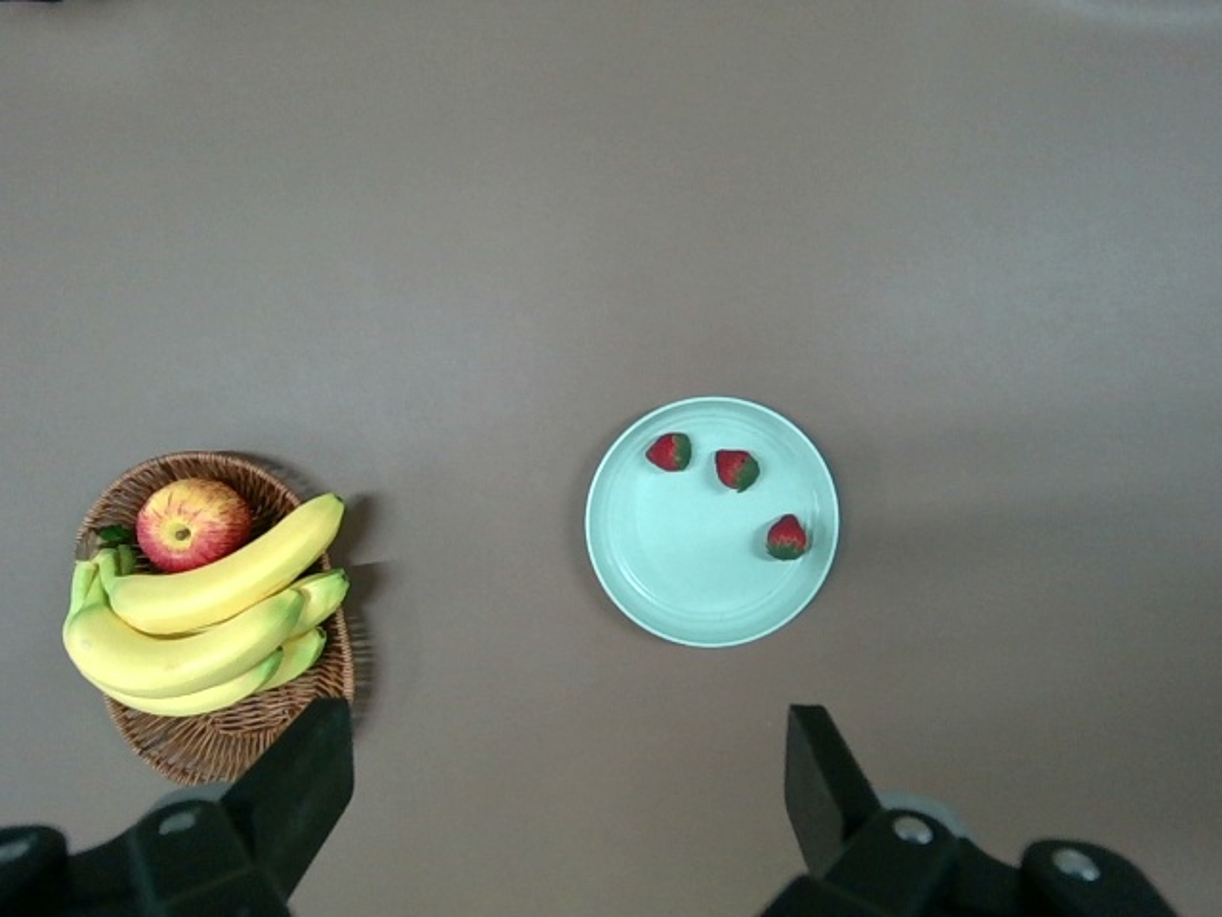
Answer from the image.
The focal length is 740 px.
Determine the physical width of the round mint-green plate. Give it in mm. Number only. 198
